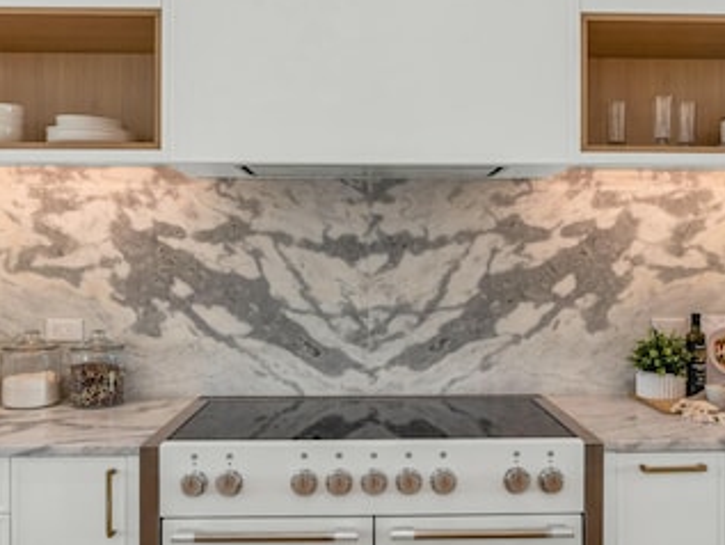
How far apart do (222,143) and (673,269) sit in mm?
1448

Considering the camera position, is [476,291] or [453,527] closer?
[453,527]

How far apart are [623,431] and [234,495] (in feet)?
3.18

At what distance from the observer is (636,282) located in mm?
2412

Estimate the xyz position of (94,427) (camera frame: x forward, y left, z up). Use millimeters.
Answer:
(1992, 684, -394)

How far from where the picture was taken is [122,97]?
2354mm

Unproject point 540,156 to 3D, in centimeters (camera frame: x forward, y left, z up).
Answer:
(197, -46, 30)

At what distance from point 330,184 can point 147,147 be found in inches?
24.5

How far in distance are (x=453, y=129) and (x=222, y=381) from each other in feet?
3.49

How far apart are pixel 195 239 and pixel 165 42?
654mm

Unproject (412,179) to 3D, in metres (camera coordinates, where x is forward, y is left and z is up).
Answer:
(2.41, -0.16, 0.29)

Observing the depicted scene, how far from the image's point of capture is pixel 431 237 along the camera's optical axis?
95.0 inches

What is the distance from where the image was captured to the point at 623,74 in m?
2.37

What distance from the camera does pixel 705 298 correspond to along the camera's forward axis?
2.41 m

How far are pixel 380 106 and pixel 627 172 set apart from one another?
0.92 meters

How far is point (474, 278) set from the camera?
7.90 ft

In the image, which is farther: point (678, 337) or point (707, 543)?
point (678, 337)

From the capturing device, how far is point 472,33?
1.96 m

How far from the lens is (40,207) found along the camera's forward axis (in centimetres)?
239

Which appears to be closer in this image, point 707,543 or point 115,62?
point 707,543

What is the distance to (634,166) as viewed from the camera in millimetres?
2018
